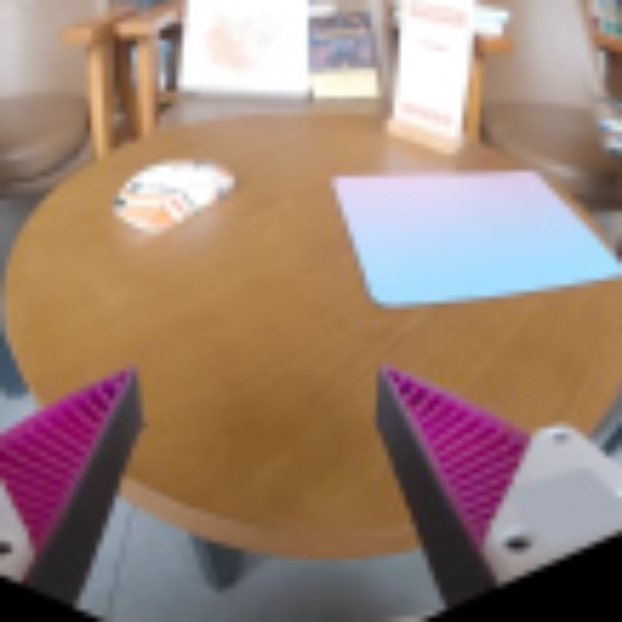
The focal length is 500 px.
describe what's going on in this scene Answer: a gripper with two pink ribbed fingers is reaching over a round wooden table. on the table are a pastel mat, a white and orange patterned flat item and a small upright sign. behind it are brown chairs and some printed material on display.
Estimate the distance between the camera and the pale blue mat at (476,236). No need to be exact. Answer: 45 cm
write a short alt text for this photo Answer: a gripper's two fingers over a round wooden table with a pastel mat, a patterned flat item and a standing sign.
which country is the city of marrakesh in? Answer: marrakesh is in morocco.
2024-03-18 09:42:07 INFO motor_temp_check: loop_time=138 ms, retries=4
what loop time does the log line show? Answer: 138 ms
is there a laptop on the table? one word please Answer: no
